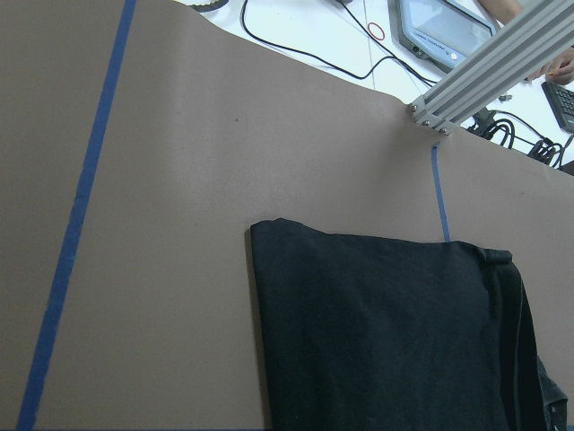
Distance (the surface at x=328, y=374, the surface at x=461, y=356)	167 mm
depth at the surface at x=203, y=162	384 mm
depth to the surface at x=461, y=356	429 mm
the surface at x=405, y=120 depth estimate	556 mm
